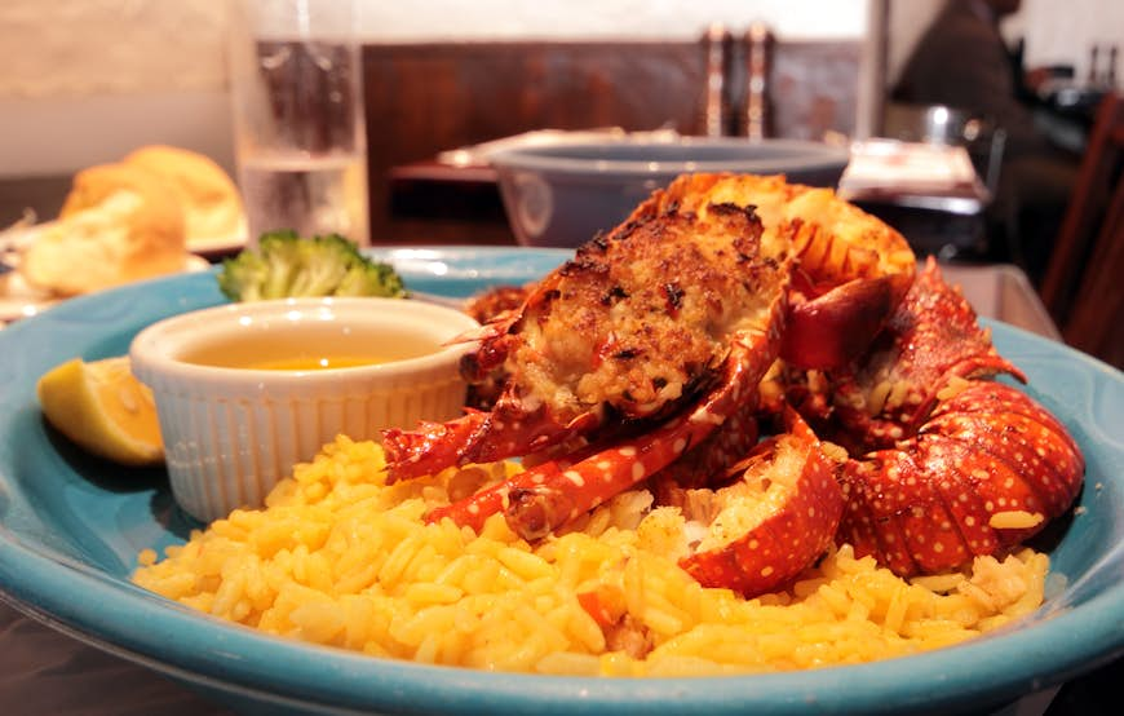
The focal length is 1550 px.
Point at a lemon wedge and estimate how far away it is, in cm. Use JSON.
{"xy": [104, 410], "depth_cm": 37.8}
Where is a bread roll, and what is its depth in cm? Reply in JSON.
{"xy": [109, 233], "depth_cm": 54.4}
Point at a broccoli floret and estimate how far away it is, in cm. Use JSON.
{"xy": [305, 270], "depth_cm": 44.1}
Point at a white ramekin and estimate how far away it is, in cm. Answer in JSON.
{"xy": [287, 405], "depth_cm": 36.4}
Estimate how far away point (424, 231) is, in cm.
71.9
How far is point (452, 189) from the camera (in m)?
0.71
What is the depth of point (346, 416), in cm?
36.9
